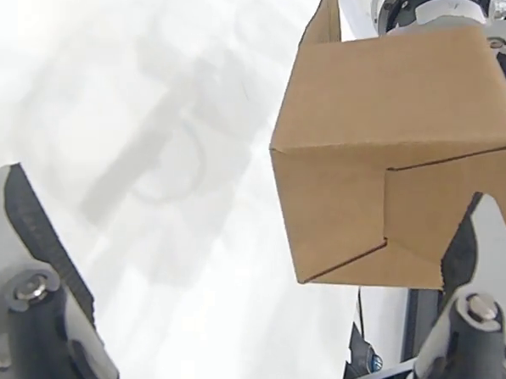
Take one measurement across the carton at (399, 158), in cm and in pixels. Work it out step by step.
Actual size ≈ 10.8 cm
Opposite edges: (370, 285), (429, 30)
Apparent size = √((429 - 370)² + (285 - 30)²) = 262 px
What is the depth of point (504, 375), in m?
0.078
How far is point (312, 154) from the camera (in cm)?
13.4
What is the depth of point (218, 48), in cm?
38.2
